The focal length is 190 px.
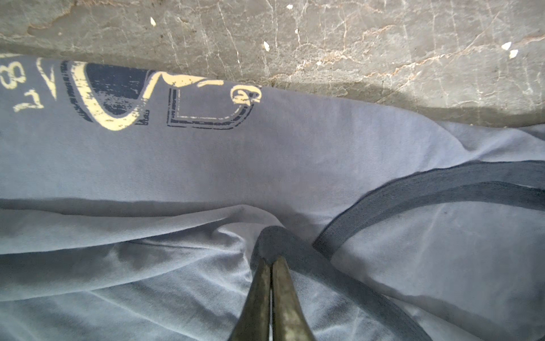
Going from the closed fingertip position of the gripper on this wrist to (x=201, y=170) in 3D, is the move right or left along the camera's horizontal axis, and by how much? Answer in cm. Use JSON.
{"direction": "left", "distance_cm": 4.8}

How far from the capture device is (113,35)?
0.12 meters

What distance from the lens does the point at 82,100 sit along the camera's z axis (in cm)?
12.7

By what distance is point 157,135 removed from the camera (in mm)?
129

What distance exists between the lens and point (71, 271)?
12.7 cm

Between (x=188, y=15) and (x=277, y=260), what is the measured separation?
149 mm

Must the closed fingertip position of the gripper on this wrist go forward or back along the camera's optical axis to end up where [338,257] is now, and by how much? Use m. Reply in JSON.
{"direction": "forward", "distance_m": 0.045}

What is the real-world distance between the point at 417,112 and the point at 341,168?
0.217 ft

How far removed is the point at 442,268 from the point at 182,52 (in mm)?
236

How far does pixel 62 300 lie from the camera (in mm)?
133

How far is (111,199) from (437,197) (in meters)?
0.23

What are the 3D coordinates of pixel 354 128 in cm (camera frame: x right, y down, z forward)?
(5.7, -2.4, 13.3)

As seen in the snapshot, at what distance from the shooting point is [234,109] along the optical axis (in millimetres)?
131

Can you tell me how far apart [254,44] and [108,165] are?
0.12m

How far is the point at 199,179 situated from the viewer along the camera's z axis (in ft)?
0.44

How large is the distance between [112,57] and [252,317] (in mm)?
163

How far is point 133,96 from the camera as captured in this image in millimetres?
126

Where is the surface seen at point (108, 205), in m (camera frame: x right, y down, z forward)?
(-0.114, 0.026, 0.133)

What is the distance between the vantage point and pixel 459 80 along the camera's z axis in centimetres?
13.5

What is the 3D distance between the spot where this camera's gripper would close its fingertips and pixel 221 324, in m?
0.08

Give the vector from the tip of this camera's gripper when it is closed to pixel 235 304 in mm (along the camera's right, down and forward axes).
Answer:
(-25, 41, 41)

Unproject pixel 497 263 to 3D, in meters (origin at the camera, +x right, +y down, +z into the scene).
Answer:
(0.169, 0.068, 0.142)
